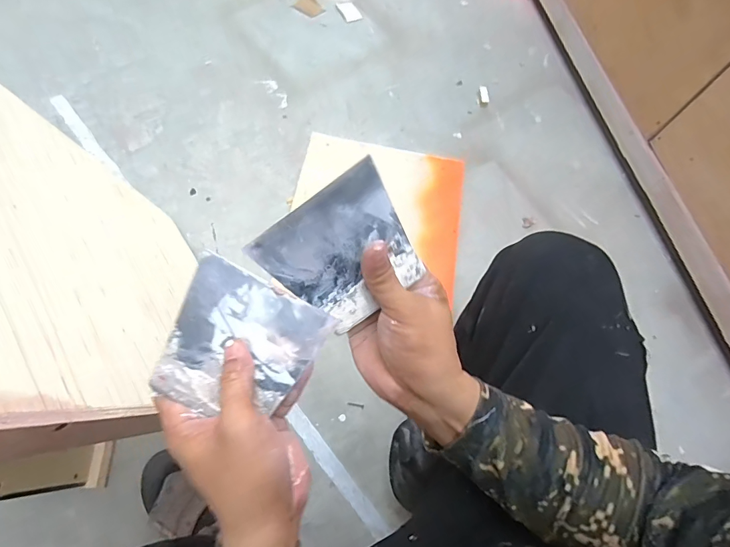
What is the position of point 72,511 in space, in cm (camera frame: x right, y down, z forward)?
(-47.6, 38.8, 63.5)

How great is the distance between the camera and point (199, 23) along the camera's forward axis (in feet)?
3.60

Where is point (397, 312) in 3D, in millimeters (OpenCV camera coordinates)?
(23, 28, 295)

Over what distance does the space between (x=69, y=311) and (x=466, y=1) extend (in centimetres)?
135.4

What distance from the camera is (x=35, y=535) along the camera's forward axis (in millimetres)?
622

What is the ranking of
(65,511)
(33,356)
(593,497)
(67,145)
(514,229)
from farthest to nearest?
(514,229), (65,511), (67,145), (593,497), (33,356)

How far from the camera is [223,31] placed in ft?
3.58

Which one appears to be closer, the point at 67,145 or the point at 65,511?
the point at 67,145

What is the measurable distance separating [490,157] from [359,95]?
14.20 inches

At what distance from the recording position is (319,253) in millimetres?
306

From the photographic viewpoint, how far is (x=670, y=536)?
287 mm

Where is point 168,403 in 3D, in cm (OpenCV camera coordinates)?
(-13.3, 8.8, 26.9)

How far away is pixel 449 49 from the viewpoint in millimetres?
1155

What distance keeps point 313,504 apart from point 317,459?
7.1 centimetres

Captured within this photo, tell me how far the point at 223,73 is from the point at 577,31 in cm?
94.1

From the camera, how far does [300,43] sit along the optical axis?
109.1 centimetres

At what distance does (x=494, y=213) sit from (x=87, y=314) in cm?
82.8

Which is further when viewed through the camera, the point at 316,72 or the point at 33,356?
the point at 316,72

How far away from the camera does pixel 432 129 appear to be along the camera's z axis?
1045 millimetres

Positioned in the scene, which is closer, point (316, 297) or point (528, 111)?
point (316, 297)

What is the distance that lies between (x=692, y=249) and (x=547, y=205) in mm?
292

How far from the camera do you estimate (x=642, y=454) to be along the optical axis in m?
0.34

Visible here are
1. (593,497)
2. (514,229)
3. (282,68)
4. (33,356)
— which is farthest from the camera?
(282,68)
